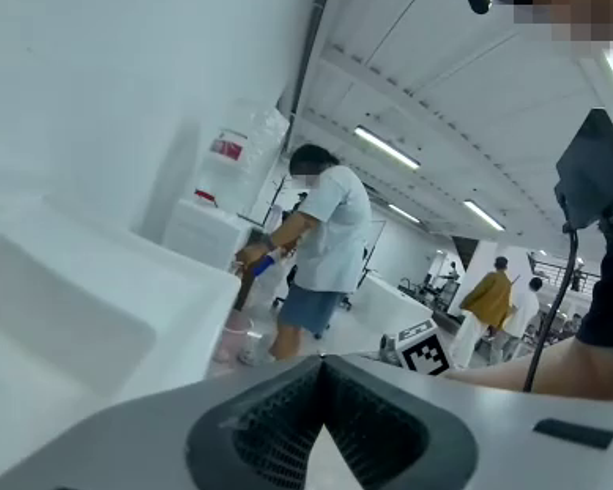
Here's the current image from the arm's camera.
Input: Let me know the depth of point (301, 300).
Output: about 129.6 centimetres
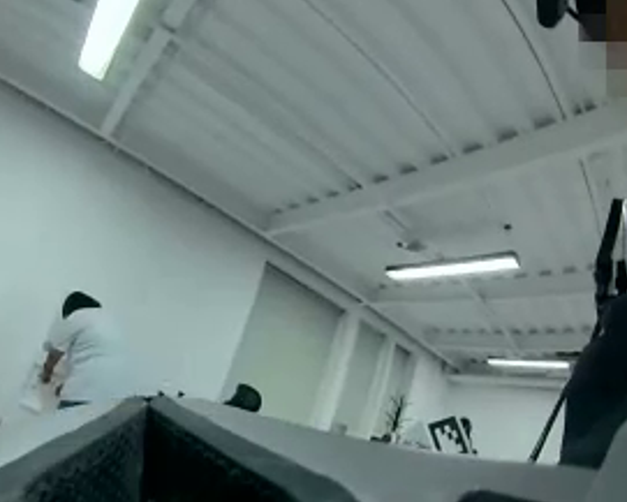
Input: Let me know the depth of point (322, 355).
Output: about 466.1 centimetres
